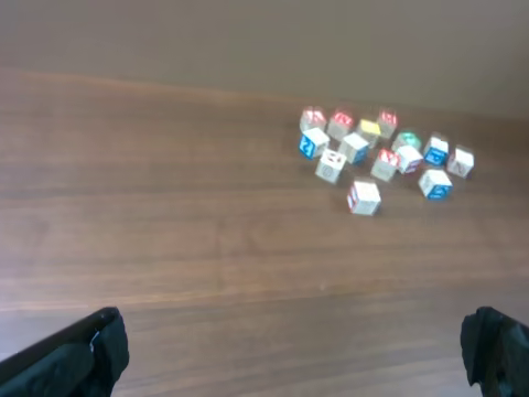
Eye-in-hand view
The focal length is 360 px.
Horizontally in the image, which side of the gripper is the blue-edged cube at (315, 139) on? right
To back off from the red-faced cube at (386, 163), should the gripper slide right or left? left
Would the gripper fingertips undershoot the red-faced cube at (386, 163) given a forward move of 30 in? No.
